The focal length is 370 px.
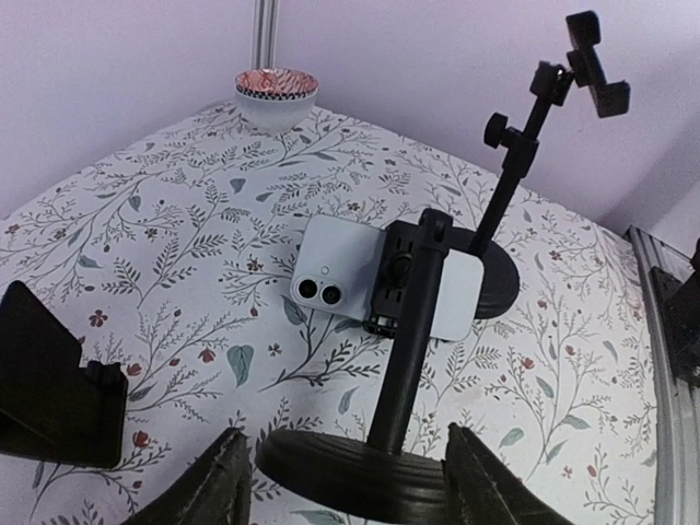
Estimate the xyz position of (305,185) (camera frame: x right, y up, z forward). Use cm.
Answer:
(-4.7, 8.3, 42.4)

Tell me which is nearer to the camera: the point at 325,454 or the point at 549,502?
the point at 325,454

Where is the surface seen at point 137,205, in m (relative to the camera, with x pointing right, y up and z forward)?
(-0.225, 0.056, 0.356)

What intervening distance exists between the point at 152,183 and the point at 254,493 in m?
0.348

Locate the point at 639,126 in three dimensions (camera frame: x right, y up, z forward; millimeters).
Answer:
(441, 198, 419)

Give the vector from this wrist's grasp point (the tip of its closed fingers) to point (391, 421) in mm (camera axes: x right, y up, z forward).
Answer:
(20, -25, 69)

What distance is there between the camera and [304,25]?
57.6 cm

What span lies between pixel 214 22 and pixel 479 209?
1.635 feet

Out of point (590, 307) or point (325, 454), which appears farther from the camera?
point (590, 307)

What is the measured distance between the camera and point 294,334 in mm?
275

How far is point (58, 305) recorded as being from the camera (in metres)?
0.248

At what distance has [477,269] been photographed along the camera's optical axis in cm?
28.6

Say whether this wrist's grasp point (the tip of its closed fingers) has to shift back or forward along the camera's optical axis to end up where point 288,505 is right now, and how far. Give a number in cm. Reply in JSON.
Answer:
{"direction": "forward", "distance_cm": 8.9}

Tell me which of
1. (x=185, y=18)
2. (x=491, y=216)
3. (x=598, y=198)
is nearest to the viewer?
(x=491, y=216)

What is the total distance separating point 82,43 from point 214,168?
0.244 m

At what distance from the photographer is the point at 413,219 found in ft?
1.331

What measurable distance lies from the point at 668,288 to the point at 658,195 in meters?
0.176

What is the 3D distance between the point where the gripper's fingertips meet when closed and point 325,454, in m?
0.034

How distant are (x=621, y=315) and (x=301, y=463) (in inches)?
15.71

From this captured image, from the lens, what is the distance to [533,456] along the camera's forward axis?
0.221 metres

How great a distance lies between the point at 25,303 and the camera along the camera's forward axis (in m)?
0.147

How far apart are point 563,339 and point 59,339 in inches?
15.67

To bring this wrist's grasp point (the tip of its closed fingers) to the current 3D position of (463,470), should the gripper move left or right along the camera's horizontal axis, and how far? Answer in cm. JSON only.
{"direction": "right", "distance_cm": 2.8}

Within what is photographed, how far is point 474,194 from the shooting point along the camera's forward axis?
471 millimetres

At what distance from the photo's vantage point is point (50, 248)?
289 millimetres

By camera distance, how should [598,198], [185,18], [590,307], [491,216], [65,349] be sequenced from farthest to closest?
1. [598,198]
2. [185,18]
3. [590,307]
4. [491,216]
5. [65,349]

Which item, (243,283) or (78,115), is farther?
(78,115)
